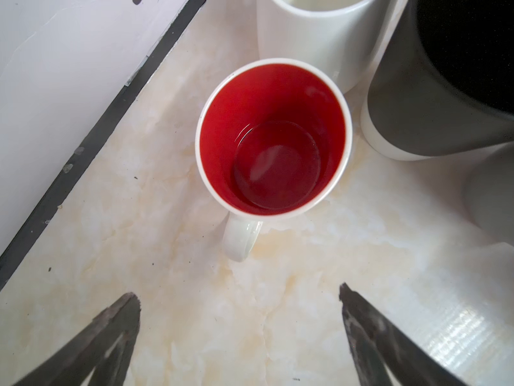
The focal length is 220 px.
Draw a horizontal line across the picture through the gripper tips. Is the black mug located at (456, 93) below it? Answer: No.
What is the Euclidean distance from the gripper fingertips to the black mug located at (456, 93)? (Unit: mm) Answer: The fingertips are 117 mm from the black mug located at (456, 93).
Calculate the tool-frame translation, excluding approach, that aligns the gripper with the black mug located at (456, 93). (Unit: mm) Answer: The alignment correction needed for the black mug located at (456, 93) in the end effector's frame is 82 mm to the right and 80 mm up.
